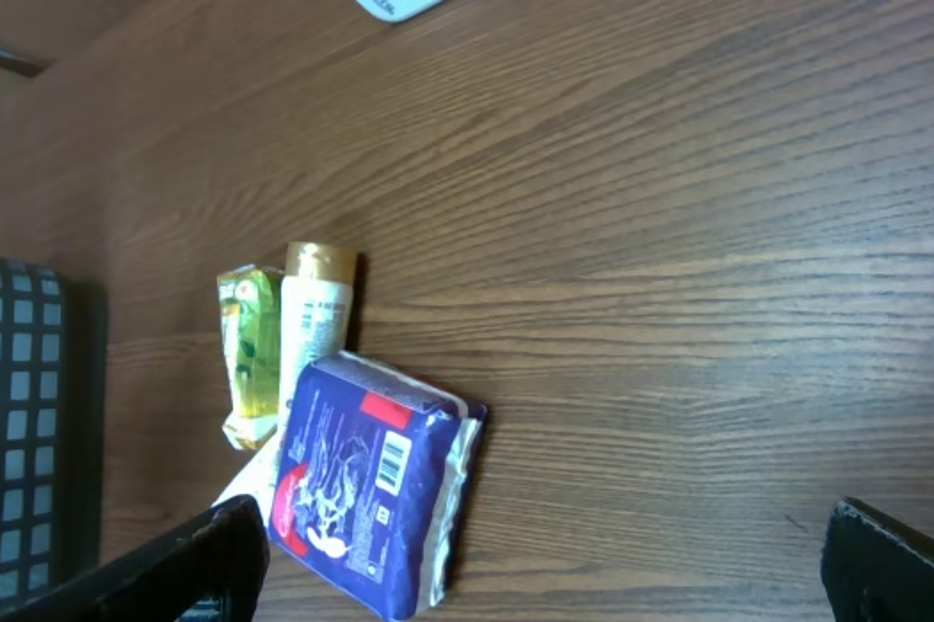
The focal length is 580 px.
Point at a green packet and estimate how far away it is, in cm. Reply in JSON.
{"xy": [251, 283], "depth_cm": 42.4}
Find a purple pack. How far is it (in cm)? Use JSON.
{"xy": [381, 434], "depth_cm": 33.1}
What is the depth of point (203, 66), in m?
0.561
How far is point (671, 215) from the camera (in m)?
0.315
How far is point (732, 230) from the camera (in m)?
0.298
